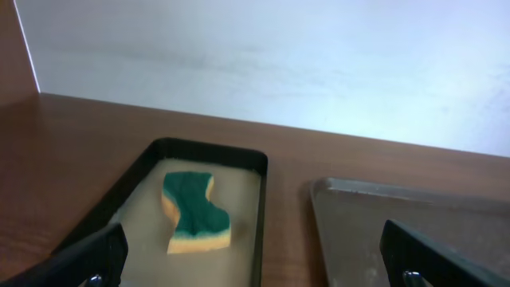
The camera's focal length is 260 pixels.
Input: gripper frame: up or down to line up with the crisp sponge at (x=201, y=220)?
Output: Down
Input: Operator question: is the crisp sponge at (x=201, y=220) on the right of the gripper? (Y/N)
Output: N
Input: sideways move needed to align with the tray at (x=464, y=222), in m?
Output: Right: 0.319 m
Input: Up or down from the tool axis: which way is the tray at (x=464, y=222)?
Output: Down
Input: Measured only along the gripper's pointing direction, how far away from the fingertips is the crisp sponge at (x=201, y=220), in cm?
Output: 15.4 cm
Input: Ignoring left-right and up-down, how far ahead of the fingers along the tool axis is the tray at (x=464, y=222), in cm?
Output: 22.7 cm
